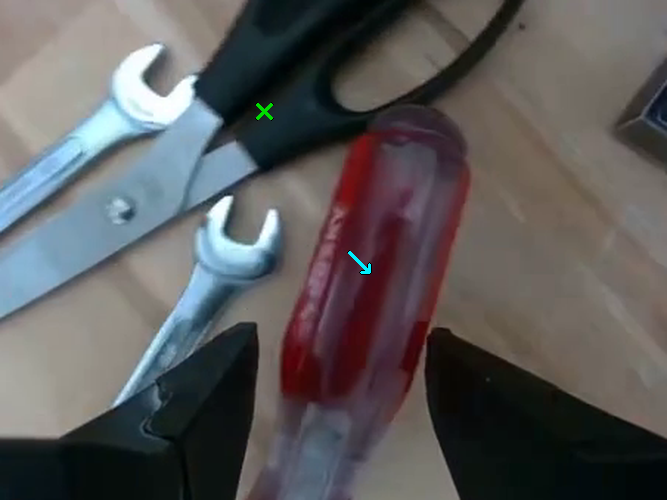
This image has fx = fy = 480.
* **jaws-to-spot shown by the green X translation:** 1 in to the left / 2 in up / 1 in forward
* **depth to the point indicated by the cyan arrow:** 4 in
